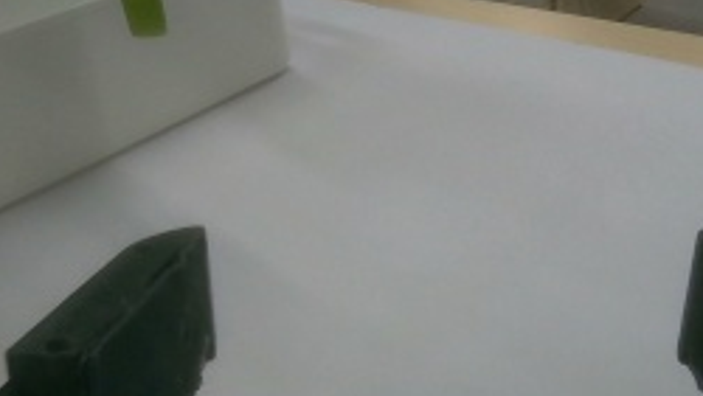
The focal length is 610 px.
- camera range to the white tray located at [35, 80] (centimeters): 35.6
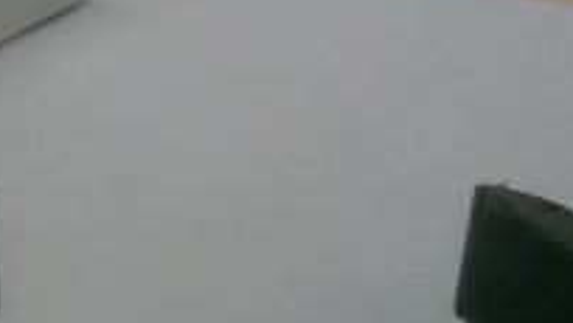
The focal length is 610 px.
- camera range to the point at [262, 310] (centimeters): 22.4
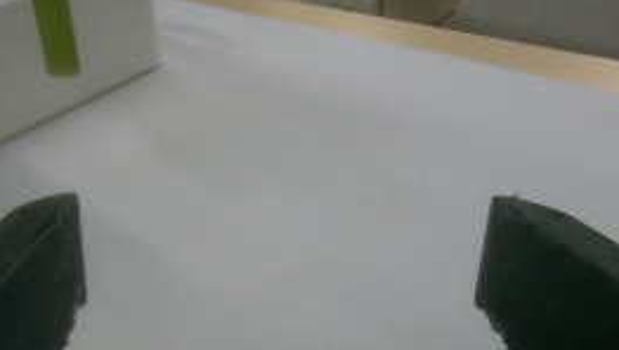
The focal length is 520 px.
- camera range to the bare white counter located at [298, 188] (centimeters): 30.5
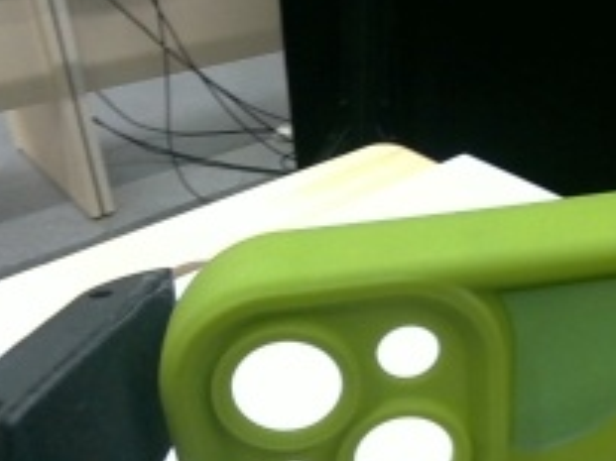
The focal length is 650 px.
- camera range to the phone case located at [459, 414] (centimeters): 7.8
